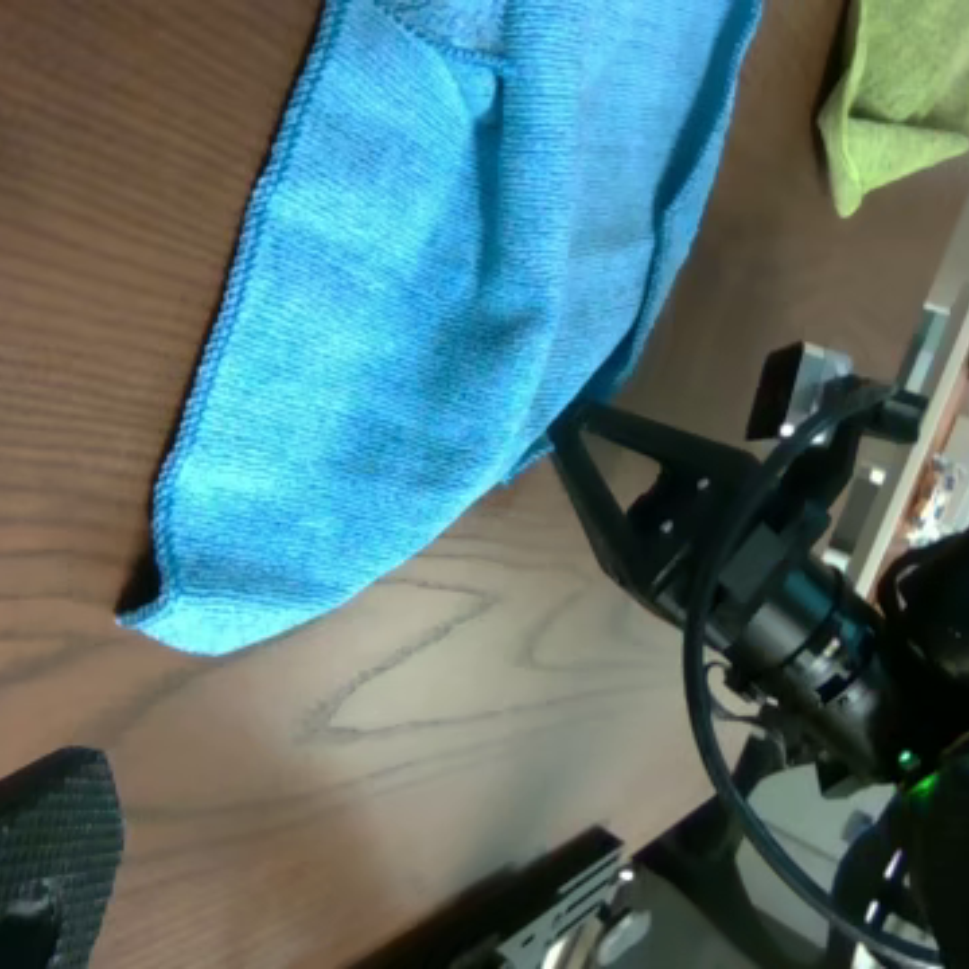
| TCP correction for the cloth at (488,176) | 0.6 centimeters left; 3.9 centimeters up. |
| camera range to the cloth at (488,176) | 27.3 centimeters. |
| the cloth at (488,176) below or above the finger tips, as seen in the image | Above. |
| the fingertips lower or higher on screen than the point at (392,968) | Higher. |
